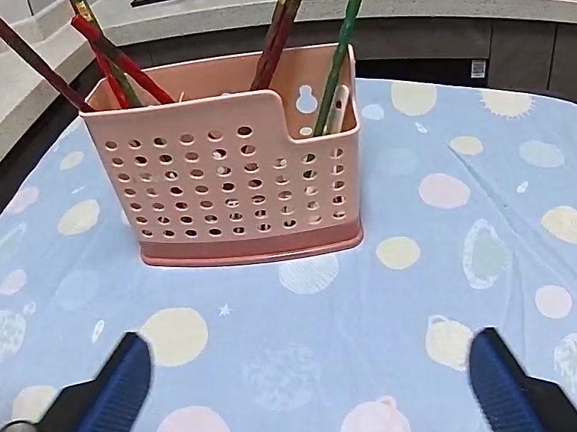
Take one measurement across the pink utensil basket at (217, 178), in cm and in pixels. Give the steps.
Physical size ≈ 16.0 cm
Opposite edges: (214, 57), (241, 264)
Size in pixels = sqrt((241 - 214)^2 + (264 - 57)^2) = 209 px
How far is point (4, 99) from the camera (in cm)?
55.5
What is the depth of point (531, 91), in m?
0.762
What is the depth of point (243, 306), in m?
0.333
